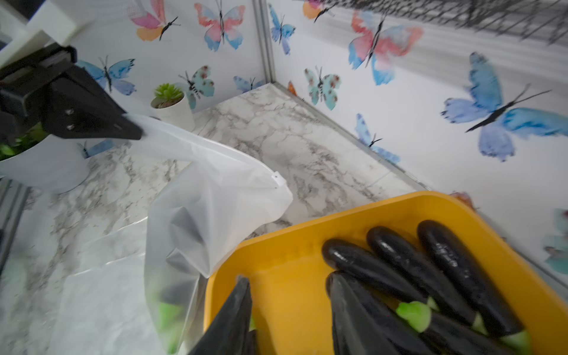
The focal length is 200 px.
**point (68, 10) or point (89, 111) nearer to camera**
point (68, 10)

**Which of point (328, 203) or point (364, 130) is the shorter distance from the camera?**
point (328, 203)

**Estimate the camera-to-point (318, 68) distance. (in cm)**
52.0cm

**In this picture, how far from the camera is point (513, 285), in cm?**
21.8cm

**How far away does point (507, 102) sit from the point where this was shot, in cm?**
24.2cm

